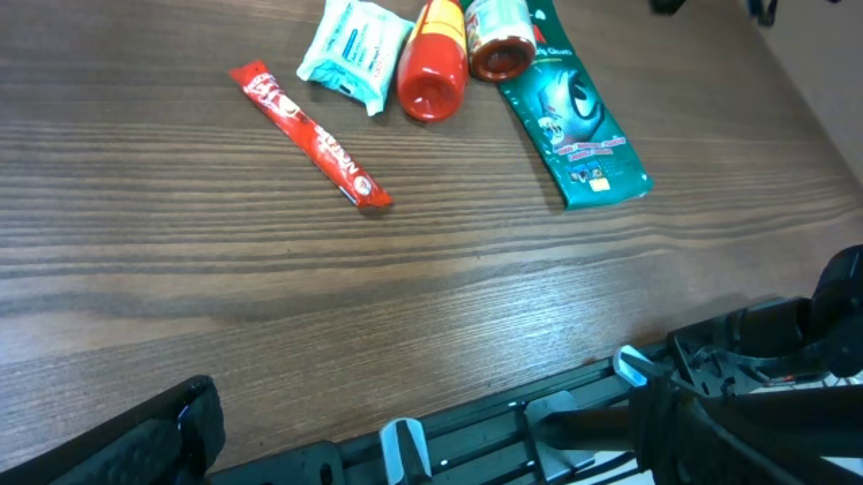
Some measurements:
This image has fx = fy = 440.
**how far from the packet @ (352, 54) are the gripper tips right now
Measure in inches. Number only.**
12.9

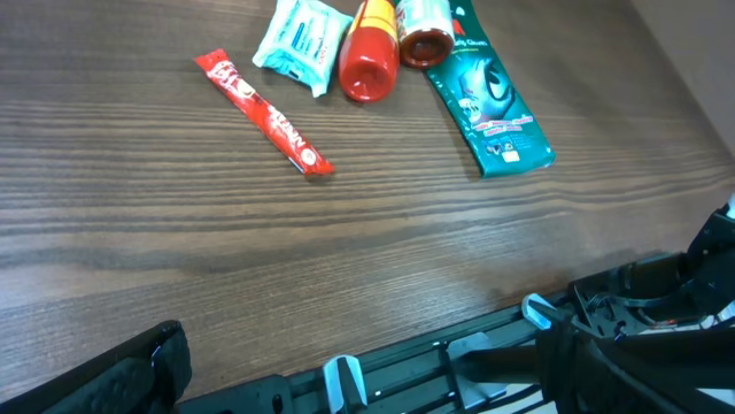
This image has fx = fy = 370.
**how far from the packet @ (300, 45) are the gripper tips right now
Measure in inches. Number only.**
12.8

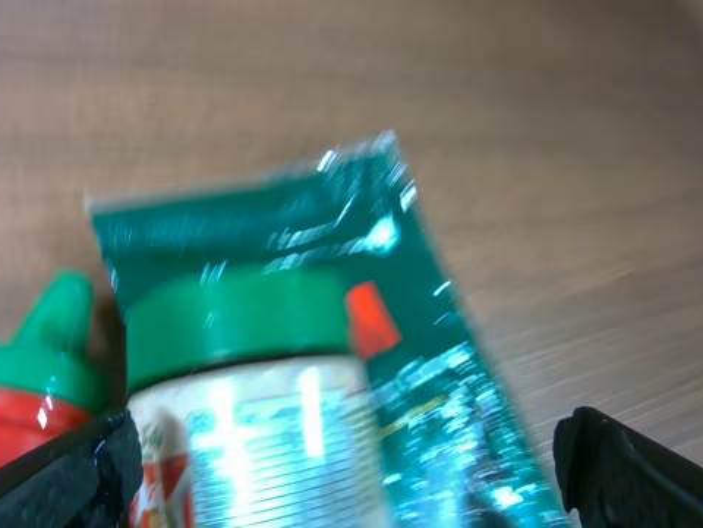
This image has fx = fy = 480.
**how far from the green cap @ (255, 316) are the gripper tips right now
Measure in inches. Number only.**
1.6

